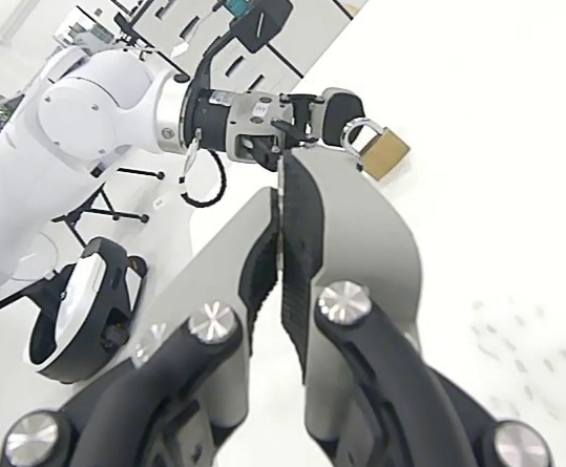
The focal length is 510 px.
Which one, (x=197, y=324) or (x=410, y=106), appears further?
(x=410, y=106)

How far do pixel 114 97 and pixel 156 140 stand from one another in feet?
0.172

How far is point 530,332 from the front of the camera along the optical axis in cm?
29.6

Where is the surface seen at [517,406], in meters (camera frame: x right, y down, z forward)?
(0.126, 0.091, 0.281)

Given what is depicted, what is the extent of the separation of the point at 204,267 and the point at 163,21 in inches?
85.24

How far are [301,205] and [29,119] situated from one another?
414 mm

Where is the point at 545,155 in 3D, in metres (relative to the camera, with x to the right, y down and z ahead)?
(0.183, -0.055, 0.351)

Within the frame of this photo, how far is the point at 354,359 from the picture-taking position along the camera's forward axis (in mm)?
82

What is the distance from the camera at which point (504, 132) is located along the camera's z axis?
1.279ft

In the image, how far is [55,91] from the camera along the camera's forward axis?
418 mm

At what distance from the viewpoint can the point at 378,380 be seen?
0.078 m

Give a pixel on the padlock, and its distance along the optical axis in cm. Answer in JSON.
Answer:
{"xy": [384, 152], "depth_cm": 46.9}

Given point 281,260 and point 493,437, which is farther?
point 281,260

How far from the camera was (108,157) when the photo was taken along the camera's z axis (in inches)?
18.38

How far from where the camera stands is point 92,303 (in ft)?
7.261

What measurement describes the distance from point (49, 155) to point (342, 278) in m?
0.430

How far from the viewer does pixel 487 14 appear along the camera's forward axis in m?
0.487

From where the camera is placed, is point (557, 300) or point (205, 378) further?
point (557, 300)
